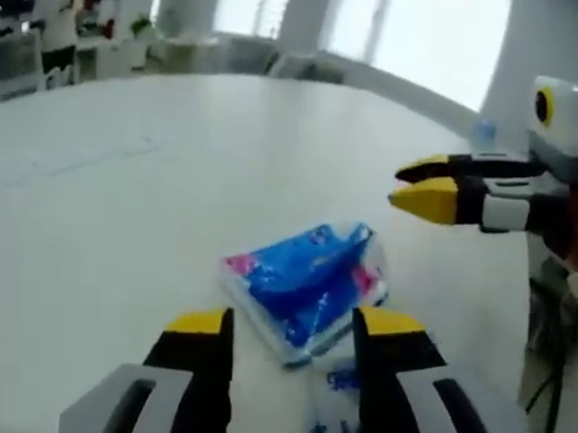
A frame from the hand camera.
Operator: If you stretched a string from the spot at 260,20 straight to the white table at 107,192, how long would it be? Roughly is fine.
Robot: About 3.53 m.
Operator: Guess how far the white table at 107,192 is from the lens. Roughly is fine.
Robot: About 0.26 m.
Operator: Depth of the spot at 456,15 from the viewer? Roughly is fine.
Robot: About 1.35 m.
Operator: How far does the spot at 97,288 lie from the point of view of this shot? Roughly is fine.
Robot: About 0.17 m.
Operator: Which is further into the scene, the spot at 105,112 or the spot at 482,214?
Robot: The spot at 105,112.
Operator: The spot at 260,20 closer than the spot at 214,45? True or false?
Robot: False.
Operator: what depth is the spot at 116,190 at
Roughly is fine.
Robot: About 0.27 m.
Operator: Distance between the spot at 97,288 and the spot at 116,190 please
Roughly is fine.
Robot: About 0.14 m.
